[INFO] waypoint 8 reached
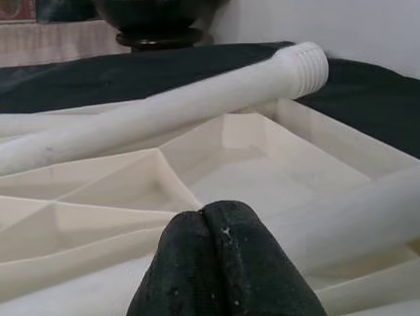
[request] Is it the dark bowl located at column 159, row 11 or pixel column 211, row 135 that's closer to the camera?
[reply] Pixel column 211, row 135.
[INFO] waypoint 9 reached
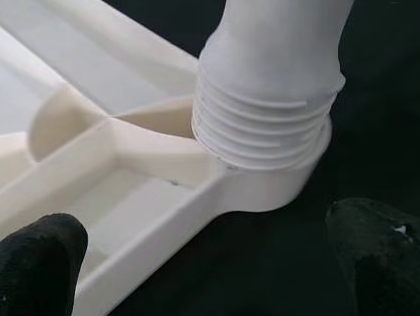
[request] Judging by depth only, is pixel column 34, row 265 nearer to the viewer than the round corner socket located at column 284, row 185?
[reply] Yep.
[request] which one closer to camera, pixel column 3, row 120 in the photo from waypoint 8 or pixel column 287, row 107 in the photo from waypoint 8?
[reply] Pixel column 3, row 120 in the photo from waypoint 8.
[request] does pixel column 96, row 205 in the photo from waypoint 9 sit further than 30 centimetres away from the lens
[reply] Nope.
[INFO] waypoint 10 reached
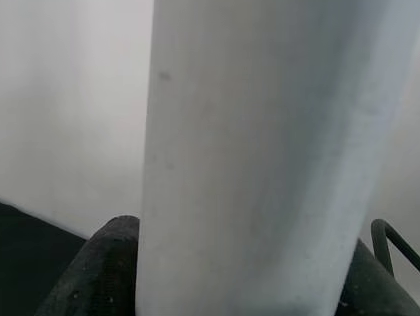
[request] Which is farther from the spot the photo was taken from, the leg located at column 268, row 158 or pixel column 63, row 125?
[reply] Pixel column 63, row 125.
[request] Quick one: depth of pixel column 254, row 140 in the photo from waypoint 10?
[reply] ~5.5 centimetres.
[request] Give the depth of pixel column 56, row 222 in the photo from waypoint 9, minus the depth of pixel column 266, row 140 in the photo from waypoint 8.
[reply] -28.2 centimetres.
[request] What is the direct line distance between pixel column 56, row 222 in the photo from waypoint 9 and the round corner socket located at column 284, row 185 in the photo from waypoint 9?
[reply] ~13.5 centimetres.
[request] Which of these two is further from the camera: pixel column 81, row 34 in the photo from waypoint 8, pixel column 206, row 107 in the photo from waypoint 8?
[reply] Pixel column 81, row 34 in the photo from waypoint 8.
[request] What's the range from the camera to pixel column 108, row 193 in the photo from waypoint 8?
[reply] ~27.9 centimetres.
